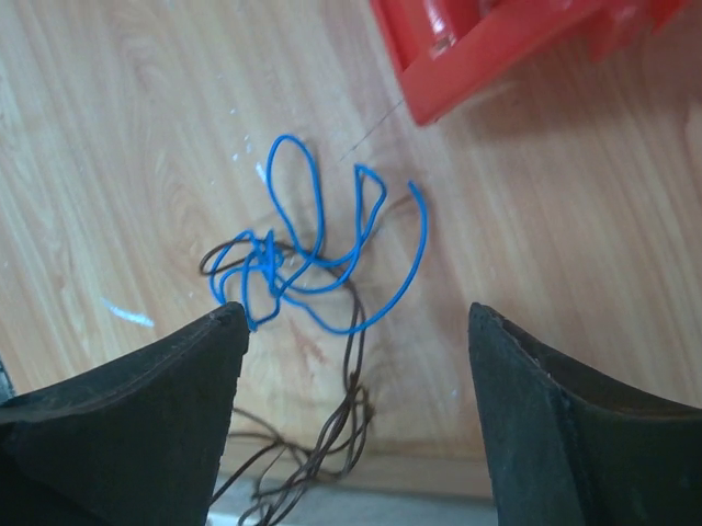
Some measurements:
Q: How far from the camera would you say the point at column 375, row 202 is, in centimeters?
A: Maybe 17.6 centimeters.
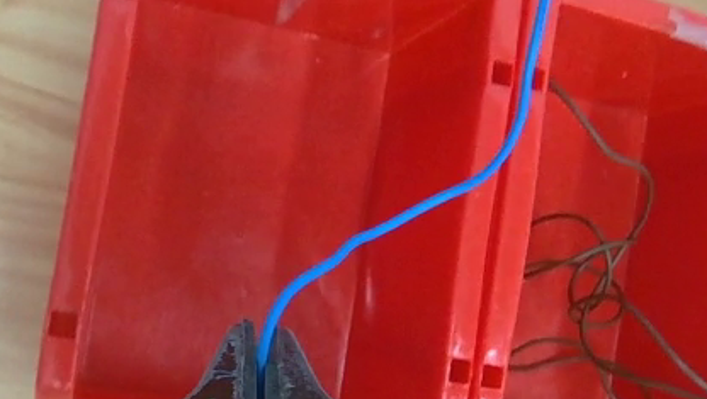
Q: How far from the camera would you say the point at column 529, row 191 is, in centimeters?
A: Maybe 22.5 centimeters.
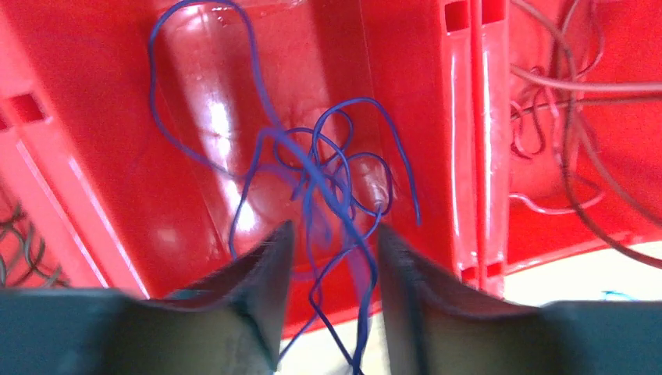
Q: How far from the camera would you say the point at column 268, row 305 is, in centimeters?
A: Maybe 8.8 centimeters.
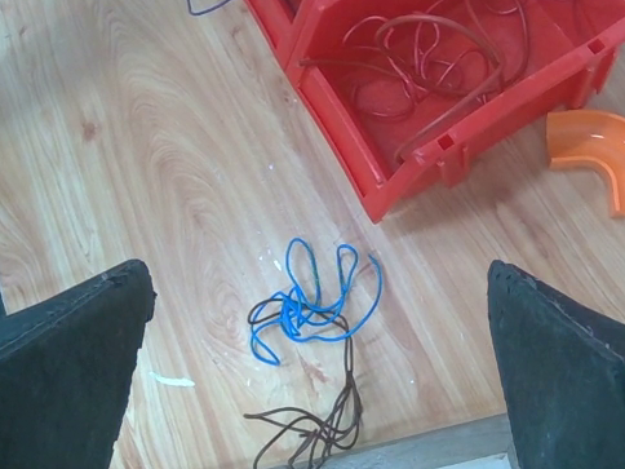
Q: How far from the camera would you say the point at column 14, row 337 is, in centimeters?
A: Maybe 9.5 centimeters.
